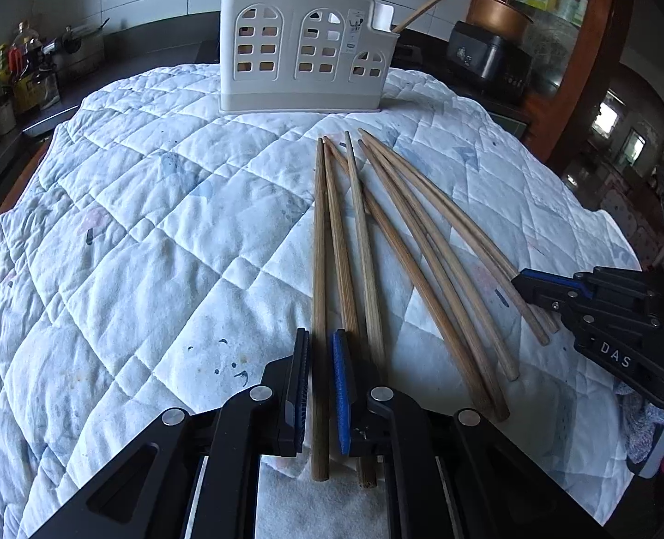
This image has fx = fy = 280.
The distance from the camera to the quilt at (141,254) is 5.4 inches.
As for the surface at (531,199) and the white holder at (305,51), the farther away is the surface at (531,199).
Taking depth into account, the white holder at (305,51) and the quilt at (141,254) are 9.3 inches apart.
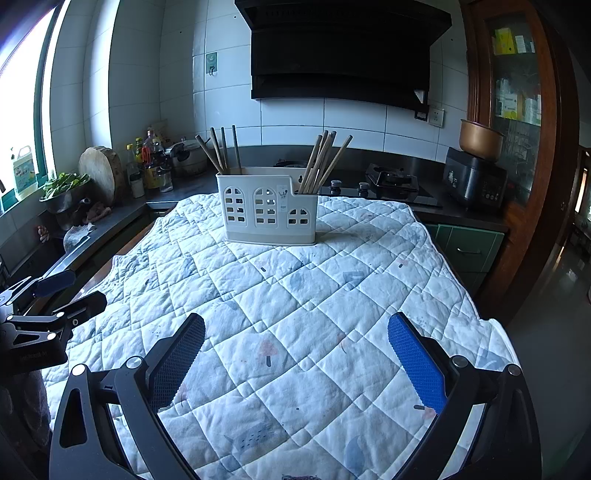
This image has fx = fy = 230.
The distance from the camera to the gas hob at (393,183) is 34.0 inches.
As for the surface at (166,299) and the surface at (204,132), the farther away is the surface at (204,132).
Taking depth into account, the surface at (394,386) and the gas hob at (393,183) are 33.4 inches apart.
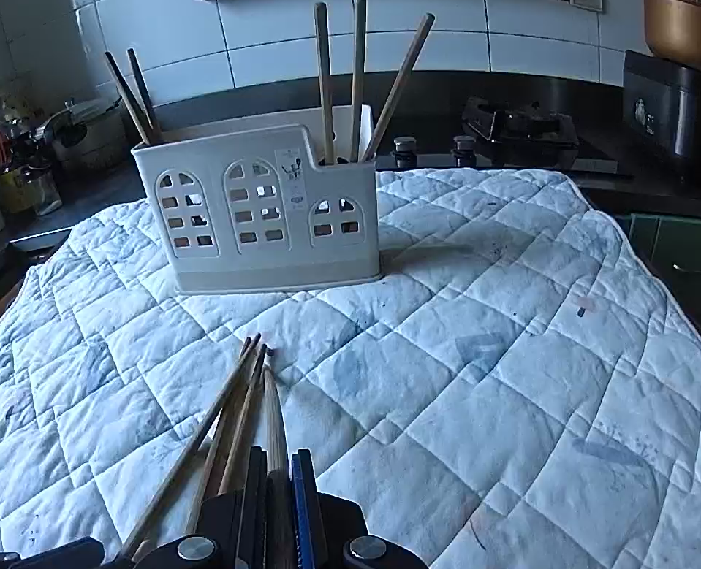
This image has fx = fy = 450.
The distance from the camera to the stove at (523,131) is 32.3 inches.
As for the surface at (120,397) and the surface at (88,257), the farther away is the surface at (88,257).
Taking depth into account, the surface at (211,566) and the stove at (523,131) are 36.1 inches apart.
